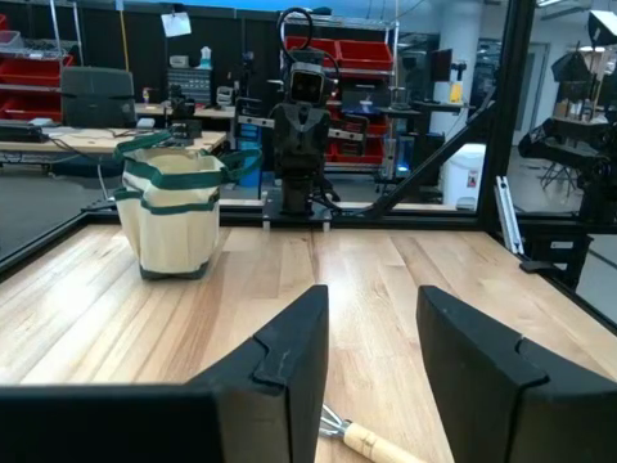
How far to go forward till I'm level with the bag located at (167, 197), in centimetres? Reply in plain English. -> Still 36.7 cm.
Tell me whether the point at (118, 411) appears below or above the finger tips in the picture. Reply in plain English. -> In the picture, the point at (118, 411) is below the finger tips.
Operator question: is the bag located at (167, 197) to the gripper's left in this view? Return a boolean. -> true
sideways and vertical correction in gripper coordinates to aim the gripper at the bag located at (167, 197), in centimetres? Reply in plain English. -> Shift 20.7 cm to the left and 6.7 cm down.
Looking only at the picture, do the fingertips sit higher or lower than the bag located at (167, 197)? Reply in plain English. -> The fingertips are lower in the picture.
